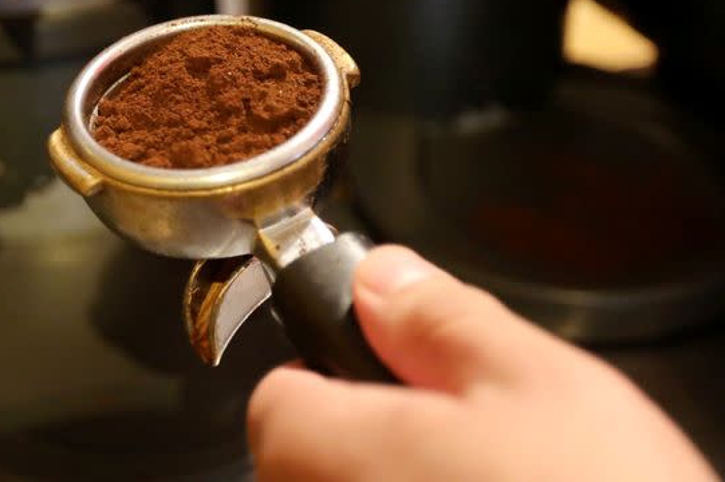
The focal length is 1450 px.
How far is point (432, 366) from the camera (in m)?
0.327
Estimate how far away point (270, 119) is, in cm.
34.9
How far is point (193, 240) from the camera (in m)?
0.345
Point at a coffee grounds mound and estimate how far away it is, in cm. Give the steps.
Location: (208, 99)
Edges: (93, 129), (315, 75)
Size in the image = sqrt((315 - 93)**2 + (129 - 75)**2) = 228 px
Physical size ~ 5.7 cm
Depth = focal length * physical size / size in the image = 1450 * 5.7 / 228 = 36.2 cm
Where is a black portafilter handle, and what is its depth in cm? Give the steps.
Location: (327, 309)
Edges: (312, 251), (345, 376)
Size in the image = sqrt((345 - 312)**2 + (376 - 251)**2) = 129 px
Physical size ~ 3.1 cm
Depth = focal length * physical size / size in the image = 1450 * 3.1 / 129 = 34.8 cm
